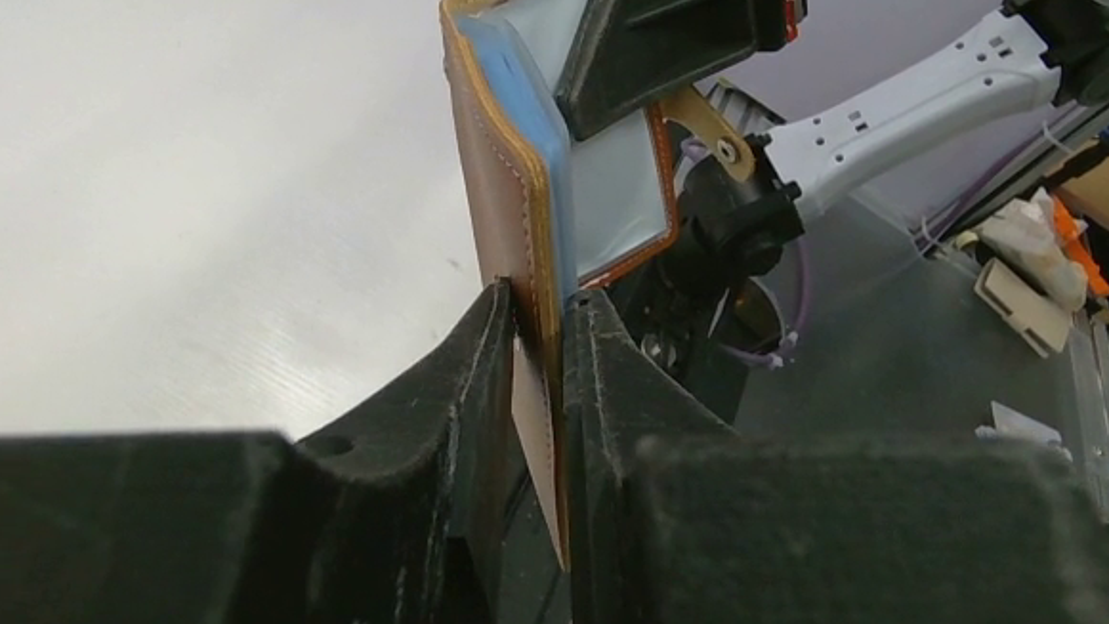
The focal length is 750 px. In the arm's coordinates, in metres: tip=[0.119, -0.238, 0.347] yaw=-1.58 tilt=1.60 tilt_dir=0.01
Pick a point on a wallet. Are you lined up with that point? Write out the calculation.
Wallet: pixel (548, 193)
Spot straight below the gripper: (553, 305)
Error right in the image ≈ -0.011 m
Error up in the image ≈ 0.006 m
Image right, in the arm's axes = (cos(yaw), sin(yaw)) = (cos(-1.58), sin(-1.58)) = (-0.009, -1.000)
Image up, in the arm's axes = (-sin(yaw), cos(yaw)) = (1.000, -0.009)
Move = error right × image right + error up × image up = -0.011 × (-0.009, -1.000) + 0.006 × (1.000, -0.009) = (0.006, 0.011) m
Goal = tip + move = (0.119, -0.238) + (0.006, 0.011) = (0.125, -0.227) m
Distance to move = √(0.006² + 0.011²) = 0.013 m
Lined up (within 0.02 m)? 0.013 < 0.02, so yes
